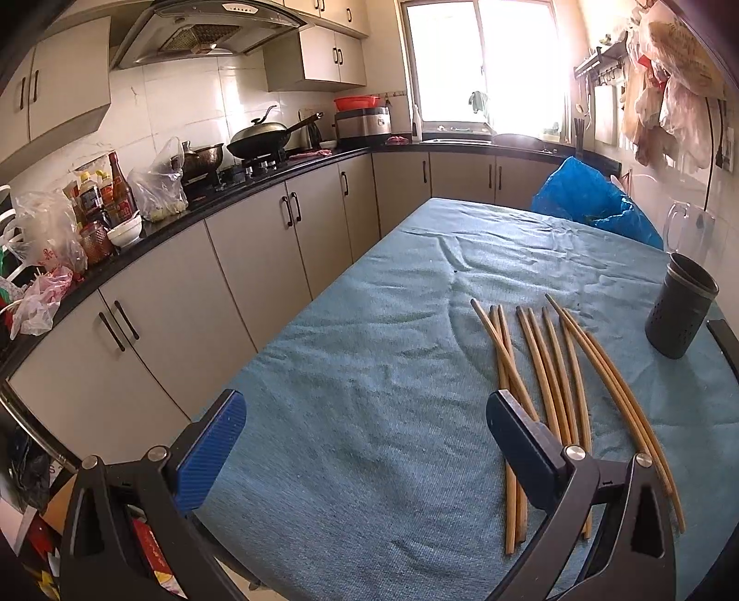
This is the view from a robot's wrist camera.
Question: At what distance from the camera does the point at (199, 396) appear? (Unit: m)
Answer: 0.834 meters or so.

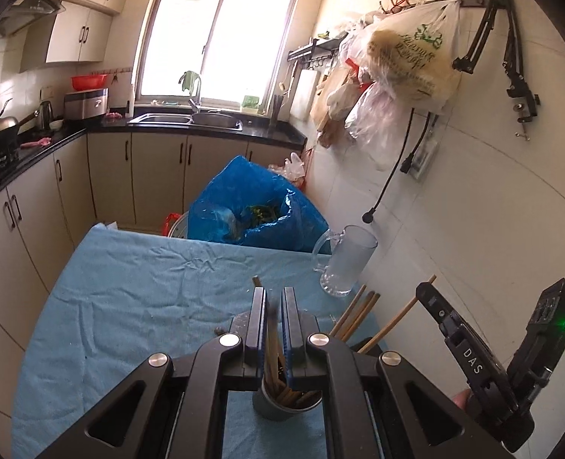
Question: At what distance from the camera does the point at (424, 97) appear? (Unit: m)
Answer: 0.385 meters or so.

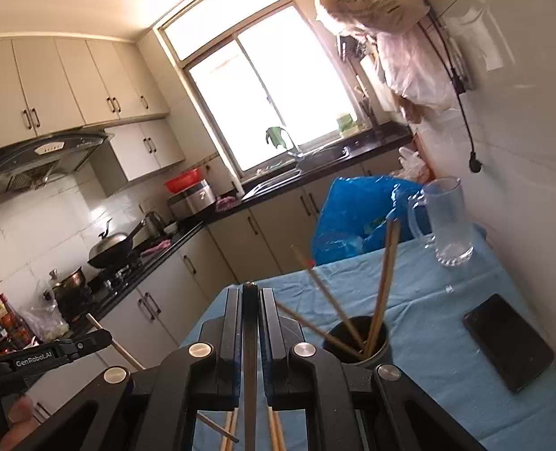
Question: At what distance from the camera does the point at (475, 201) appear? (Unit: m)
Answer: 0.689 meters or so.

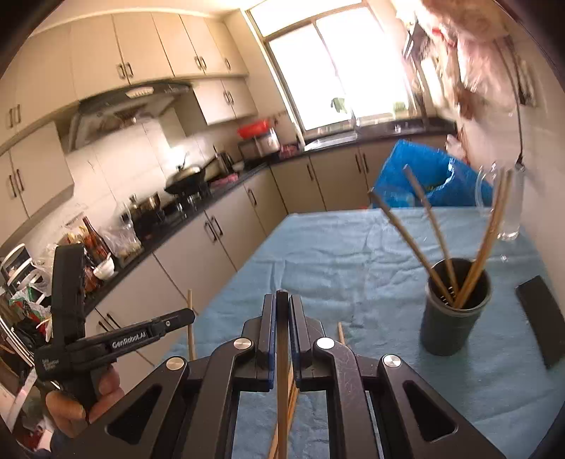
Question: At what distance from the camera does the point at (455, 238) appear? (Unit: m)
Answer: 0.336 meters or so.

